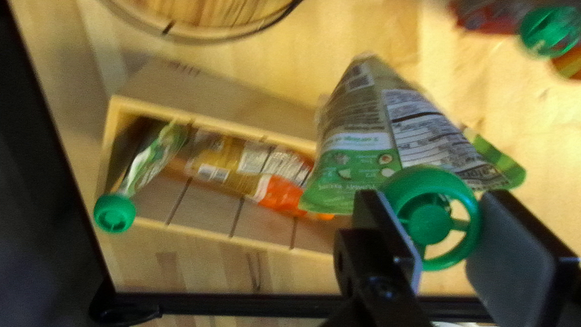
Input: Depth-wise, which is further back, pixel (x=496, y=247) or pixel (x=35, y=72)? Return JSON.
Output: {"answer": "pixel (x=35, y=72)"}
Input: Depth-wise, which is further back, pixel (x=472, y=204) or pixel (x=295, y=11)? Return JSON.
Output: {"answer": "pixel (x=295, y=11)"}
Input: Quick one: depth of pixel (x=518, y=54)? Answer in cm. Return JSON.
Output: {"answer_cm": 47.0}
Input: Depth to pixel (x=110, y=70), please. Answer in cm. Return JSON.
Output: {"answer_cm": 51.1}
